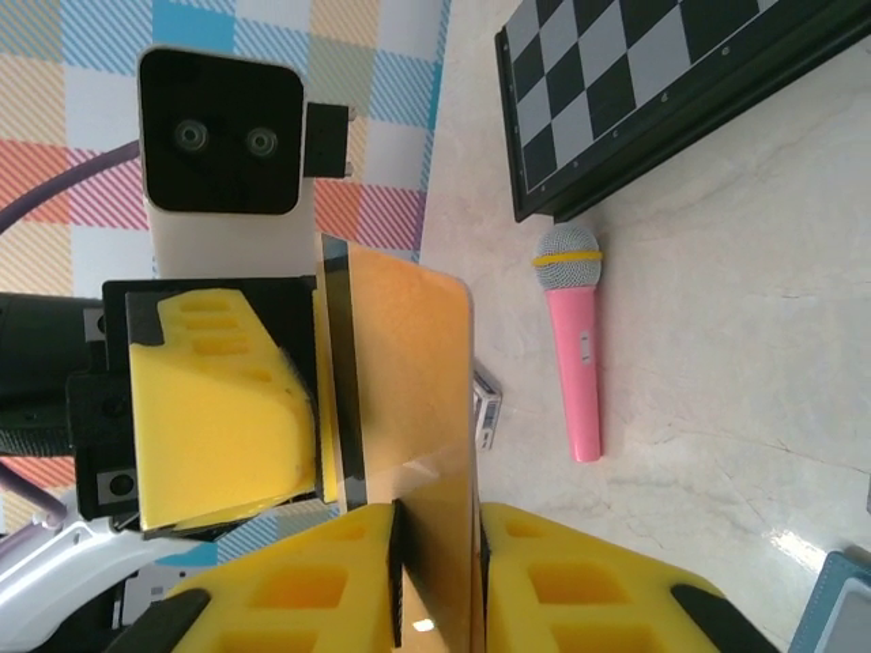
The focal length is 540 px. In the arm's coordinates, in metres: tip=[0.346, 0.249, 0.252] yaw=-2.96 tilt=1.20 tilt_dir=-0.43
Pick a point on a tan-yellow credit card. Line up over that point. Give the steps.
Tan-yellow credit card: at (410, 369)
Spot straight below the gripper: (437, 530)
Error right in the picture: about 0.007 m (as if seen from straight overhead; perspective puts the point's pixel left of the landing spot)
Error up in the picture: about 0.028 m
Picture right, in the arm's axes = (cos(yaw), sin(yaw)) = (cos(-2.96), sin(-2.96)) = (-0.984, -0.181)
Picture up, in the arm's axes = (-sin(yaw), cos(yaw)) = (0.181, -0.984)
Move = error right * picture right + error up * picture up = 0.007 * (-0.984, -0.181) + 0.028 * (0.181, -0.984) = (-0.002, -0.029) m
Goal = tip + move = (0.346, 0.249) + (-0.002, -0.029) = (0.344, 0.220) m
Length of the move = sqrt((-0.002)^2 + (-0.029)^2) = 0.029 m
Already lined up (within 0.02 m)? 0.029 >= 0.02, so no
